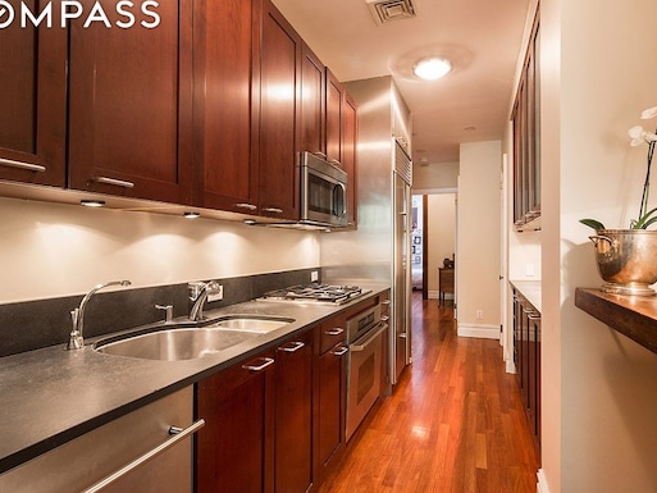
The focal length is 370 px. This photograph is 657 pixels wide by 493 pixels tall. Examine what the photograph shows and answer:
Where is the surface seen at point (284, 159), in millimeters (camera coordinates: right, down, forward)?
(-243, -490, 2088)

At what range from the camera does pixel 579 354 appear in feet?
4.57

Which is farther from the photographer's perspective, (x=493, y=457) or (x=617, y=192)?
(x=493, y=457)

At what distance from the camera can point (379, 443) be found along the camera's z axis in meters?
2.37

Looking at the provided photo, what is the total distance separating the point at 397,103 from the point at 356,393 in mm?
2702

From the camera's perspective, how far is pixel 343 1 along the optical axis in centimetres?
233

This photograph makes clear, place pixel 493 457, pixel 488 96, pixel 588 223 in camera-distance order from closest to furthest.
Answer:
1. pixel 588 223
2. pixel 493 457
3. pixel 488 96

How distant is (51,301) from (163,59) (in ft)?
3.02

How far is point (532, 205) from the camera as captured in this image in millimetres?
2370

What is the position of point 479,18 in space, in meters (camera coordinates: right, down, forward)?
(1.02, -1.53, 2.46)

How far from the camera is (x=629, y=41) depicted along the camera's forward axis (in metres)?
1.37

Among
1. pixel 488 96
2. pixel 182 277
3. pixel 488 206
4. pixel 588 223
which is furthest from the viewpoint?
pixel 488 206

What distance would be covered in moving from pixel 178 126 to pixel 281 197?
747 millimetres

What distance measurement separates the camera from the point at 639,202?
135 centimetres

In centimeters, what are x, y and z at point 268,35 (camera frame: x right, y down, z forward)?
(-31, -110, 194)

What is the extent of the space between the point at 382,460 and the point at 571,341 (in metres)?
1.34

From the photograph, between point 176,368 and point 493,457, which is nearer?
point 176,368

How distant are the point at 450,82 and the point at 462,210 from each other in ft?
7.79

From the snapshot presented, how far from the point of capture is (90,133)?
1.08 meters

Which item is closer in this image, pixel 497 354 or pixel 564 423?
pixel 564 423

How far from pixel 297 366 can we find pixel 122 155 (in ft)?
3.43

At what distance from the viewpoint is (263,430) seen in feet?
4.40

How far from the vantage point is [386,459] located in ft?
7.18
